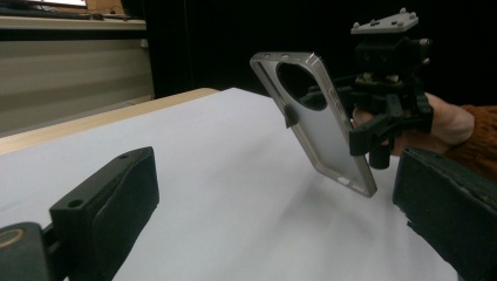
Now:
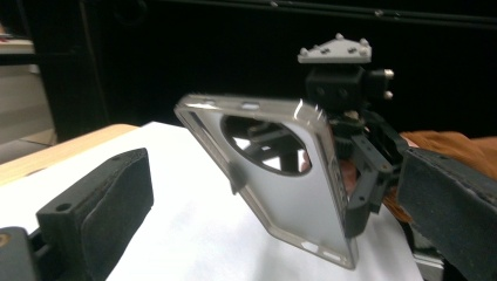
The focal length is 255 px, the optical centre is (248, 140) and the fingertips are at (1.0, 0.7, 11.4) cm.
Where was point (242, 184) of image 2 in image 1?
[294, 122]
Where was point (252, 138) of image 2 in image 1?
[310, 92]
